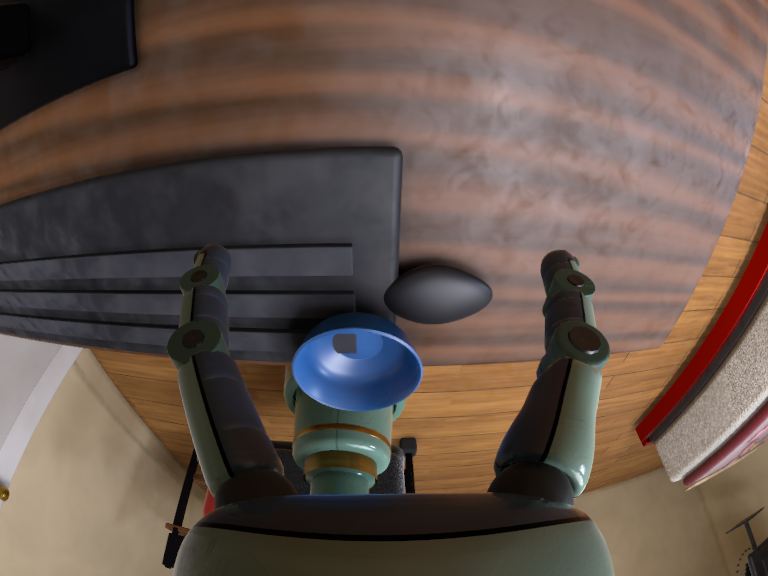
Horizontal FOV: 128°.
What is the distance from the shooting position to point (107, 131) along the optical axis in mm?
224

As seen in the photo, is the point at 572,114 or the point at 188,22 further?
the point at 572,114

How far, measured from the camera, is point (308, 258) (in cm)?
28.7

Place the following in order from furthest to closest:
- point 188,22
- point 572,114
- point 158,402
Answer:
point 158,402
point 572,114
point 188,22

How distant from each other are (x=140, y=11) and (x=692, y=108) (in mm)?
515

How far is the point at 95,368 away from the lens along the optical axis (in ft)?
4.890

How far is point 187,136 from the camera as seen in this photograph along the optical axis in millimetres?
240

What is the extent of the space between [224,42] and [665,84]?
386 millimetres

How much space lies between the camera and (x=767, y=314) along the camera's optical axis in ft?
3.364

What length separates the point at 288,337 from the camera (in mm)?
343

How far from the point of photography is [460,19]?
0.195 meters

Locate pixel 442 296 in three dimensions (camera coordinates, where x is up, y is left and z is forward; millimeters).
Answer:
(-8, -53, 311)

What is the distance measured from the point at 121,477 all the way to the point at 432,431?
6.851 ft

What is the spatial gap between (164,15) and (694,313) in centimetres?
232.4

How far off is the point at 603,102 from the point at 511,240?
0.159 meters

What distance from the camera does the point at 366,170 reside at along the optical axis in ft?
0.823

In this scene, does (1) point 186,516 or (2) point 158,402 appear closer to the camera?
(2) point 158,402

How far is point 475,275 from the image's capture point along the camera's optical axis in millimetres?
334

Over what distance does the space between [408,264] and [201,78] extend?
24.9 cm

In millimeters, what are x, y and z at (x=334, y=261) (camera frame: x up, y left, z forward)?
(23, 42, 290)

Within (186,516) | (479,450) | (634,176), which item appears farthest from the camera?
(186,516)

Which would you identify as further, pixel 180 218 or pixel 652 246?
pixel 652 246

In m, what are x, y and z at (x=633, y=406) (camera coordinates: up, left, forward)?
(-0.853, -1.797, 1.926)
